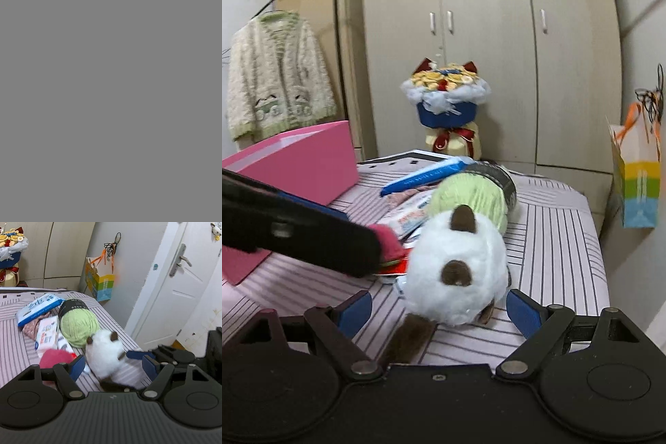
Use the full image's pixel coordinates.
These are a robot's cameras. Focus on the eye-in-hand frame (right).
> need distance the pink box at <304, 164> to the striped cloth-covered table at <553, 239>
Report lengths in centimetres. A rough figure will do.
Roughly 33 cm.
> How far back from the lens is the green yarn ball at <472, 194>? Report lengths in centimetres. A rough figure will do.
Roughly 22 cm.
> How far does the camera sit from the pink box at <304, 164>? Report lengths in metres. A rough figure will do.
Roughly 0.30 m.
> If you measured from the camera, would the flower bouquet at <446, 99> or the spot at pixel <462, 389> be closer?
The spot at pixel <462, 389>.
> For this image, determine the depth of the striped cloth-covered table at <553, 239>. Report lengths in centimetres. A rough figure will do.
Roughly 27 cm.
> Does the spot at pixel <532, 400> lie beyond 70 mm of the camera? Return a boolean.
False
